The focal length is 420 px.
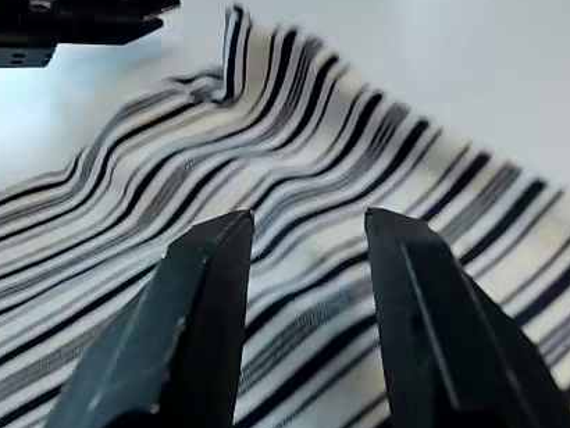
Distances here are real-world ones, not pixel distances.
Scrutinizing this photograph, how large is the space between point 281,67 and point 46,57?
0.547ft

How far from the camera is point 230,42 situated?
10.55 inches

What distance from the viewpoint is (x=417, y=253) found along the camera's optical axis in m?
0.071

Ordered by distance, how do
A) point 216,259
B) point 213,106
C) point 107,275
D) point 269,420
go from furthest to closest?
1. point 213,106
2. point 107,275
3. point 269,420
4. point 216,259

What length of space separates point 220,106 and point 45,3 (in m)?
0.131

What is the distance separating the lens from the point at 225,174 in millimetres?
211

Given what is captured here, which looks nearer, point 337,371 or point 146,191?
point 337,371

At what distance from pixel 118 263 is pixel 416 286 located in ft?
0.490

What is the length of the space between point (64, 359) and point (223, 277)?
112 mm

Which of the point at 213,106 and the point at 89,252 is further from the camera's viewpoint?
the point at 213,106

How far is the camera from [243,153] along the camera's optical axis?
0.221 m

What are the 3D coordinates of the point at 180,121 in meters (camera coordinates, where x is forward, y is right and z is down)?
(0.252, -0.062, -0.055)

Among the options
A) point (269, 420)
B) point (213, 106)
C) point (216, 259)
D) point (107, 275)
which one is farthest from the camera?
point (213, 106)

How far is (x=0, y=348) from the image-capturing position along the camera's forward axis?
163 millimetres

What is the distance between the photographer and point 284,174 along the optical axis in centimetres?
20.5

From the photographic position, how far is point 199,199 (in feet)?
0.664

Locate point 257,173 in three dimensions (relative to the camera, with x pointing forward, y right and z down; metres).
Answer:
(0.208, -0.013, -0.020)

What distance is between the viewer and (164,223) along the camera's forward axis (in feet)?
0.644

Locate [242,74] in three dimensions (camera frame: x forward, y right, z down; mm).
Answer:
(260, -26, -87)

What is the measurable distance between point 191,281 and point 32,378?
120 mm

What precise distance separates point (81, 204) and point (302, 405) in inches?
5.95

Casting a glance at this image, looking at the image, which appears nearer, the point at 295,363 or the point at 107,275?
the point at 295,363

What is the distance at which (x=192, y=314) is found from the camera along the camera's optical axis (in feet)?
0.206
